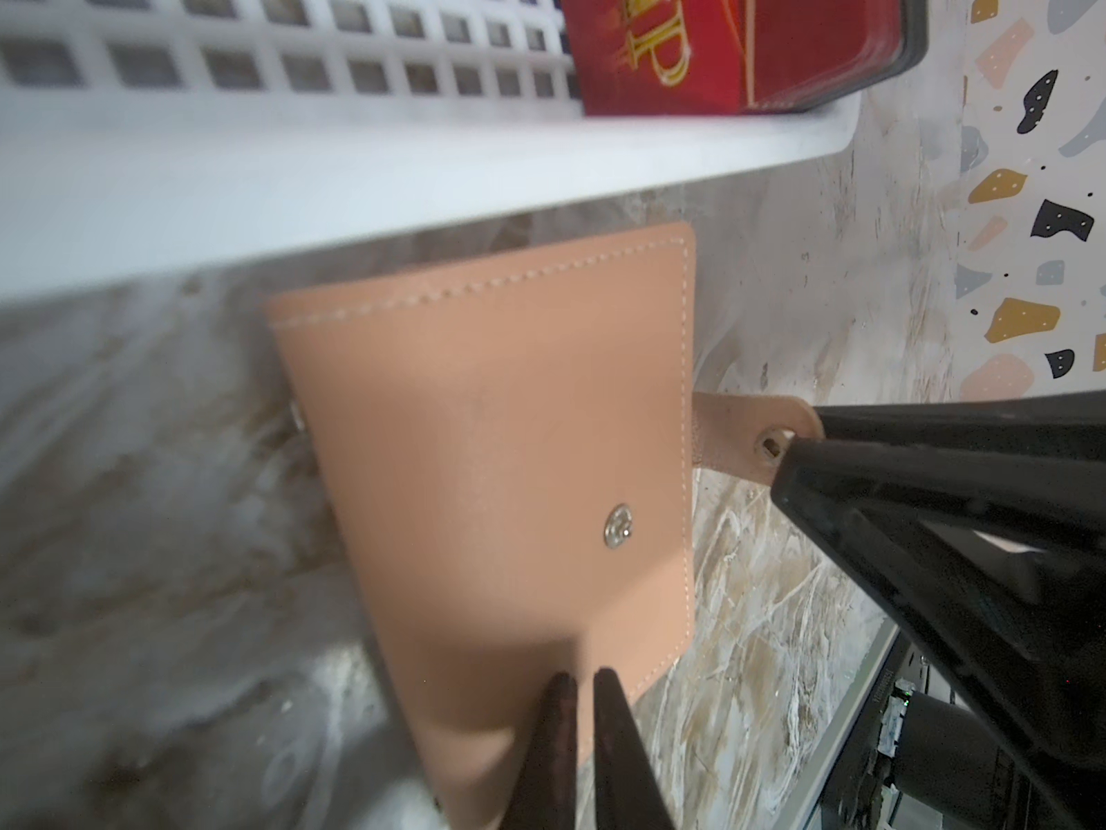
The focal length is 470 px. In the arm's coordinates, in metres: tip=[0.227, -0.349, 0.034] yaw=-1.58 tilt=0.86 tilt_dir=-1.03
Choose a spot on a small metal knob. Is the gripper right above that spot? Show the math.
Small metal knob: pixel (617, 528)
Where the gripper would land: (526, 658)
Error right in the image ≈ 0.007 m
Error up in the image ≈ 0.031 m
Image right, in the arm's axes = (cos(yaw), sin(yaw)) = (cos(-1.58), sin(-1.58)) = (-0.009, -1.000)
Image up, in the arm's axes = (-sin(yaw), cos(yaw)) = (1.000, -0.009)
Move = error right * image right + error up * image up = 0.007 * (-0.009, -1.000) + 0.031 * (1.000, -0.009) = (0.031, -0.007) m
Goal = tip + move = (0.227, -0.349) + (0.031, -0.007) = (0.258, -0.356) m
Distance to move = sqrt(0.031^2 + (-0.007)^2) = 0.032 m
Lined up (within 0.02 m)? 0.032 >= 0.02, so no
